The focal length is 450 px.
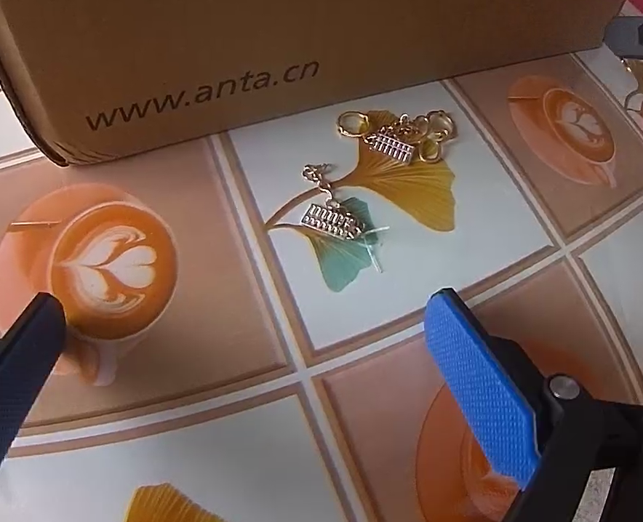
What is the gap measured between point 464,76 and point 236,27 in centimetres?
11.4

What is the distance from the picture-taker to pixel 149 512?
0.094 m

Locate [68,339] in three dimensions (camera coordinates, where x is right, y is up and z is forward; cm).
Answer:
(-6.9, -2.5, 11.0)

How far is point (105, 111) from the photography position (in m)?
0.116

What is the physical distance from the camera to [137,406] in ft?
0.348

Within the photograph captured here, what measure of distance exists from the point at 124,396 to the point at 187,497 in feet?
0.103

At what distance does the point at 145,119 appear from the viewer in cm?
12.6

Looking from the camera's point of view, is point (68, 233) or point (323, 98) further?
point (323, 98)

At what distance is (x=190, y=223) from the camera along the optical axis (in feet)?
0.433

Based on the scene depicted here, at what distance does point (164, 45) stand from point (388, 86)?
9.2cm

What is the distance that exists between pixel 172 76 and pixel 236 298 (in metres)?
0.066

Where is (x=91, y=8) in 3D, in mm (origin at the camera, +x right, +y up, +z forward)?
(-54, 59, 84)

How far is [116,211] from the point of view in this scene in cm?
13.0

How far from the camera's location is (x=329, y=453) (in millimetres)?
109

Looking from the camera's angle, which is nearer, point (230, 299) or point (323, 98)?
point (230, 299)

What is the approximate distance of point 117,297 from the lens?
118 millimetres

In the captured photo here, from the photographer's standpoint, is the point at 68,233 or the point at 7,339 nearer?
the point at 7,339

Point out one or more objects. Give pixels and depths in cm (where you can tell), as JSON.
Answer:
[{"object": "patterned table", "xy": [111, 403], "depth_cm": 10.5}, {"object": "chain", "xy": [333, 214]}]
